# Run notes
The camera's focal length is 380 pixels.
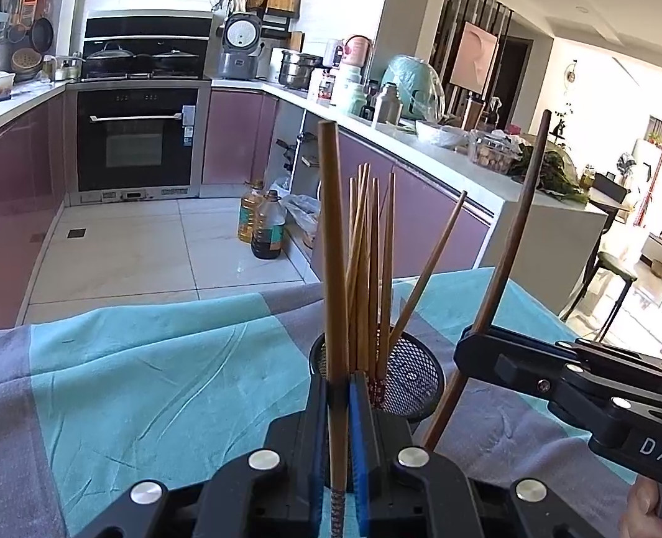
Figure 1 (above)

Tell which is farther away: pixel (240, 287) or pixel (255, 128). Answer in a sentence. Pixel (255, 128) is farther.
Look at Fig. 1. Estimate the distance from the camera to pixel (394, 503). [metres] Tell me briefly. About 0.064 meters from the camera.
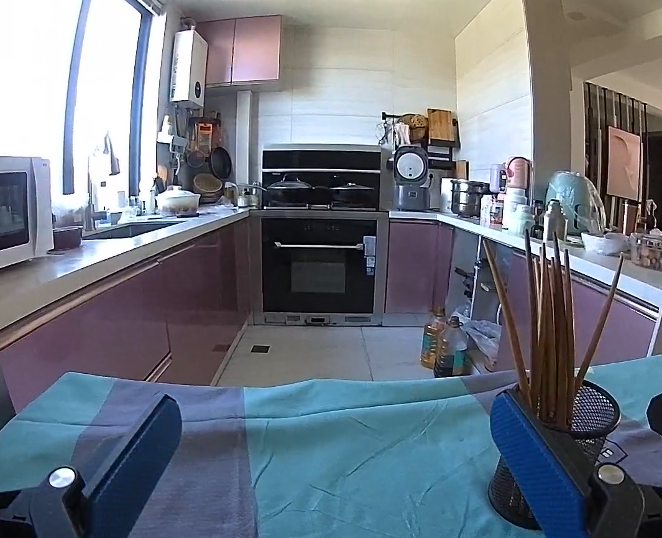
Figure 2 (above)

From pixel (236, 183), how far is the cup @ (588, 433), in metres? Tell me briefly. Roughly 3.040 meters.
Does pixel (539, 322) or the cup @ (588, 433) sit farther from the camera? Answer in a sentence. Pixel (539, 322) is farther.
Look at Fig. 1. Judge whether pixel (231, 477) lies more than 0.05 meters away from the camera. yes
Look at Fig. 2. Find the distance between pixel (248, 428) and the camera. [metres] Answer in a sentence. That's 0.354 meters.
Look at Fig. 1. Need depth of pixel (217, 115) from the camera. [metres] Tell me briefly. 2.230 meters or so.
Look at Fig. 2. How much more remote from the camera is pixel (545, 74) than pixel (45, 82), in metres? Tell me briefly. Around 0.503 meters deeper.
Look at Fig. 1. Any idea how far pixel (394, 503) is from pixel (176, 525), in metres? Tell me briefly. Roughly 0.043 meters in a straight line.
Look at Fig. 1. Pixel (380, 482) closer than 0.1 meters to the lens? yes
